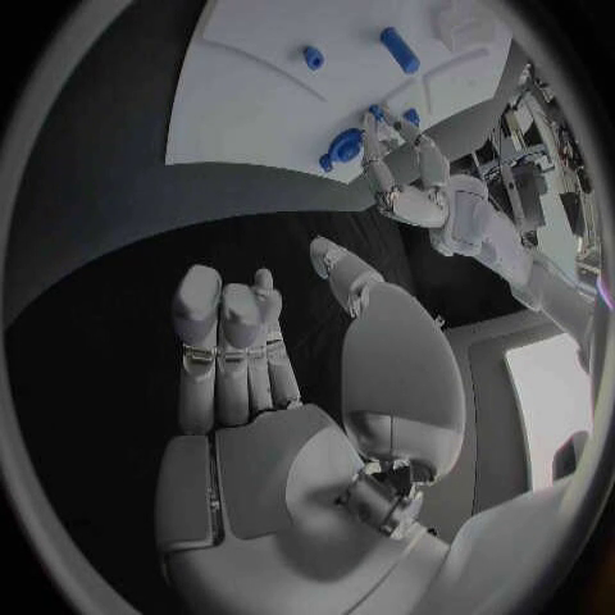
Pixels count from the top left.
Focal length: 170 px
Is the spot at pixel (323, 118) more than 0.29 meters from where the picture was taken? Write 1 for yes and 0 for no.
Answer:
0
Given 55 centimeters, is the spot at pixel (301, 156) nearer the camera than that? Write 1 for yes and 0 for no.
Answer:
1
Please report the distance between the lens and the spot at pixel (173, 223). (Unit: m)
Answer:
0.219 meters
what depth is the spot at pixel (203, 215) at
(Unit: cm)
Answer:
25.2 centimeters
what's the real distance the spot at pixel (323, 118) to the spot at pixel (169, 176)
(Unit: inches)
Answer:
7.6 inches
